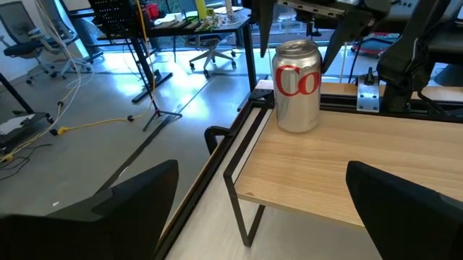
I need the distance between the fingertips and the silver can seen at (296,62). Answer in inches. Digits only.
=> 8.5
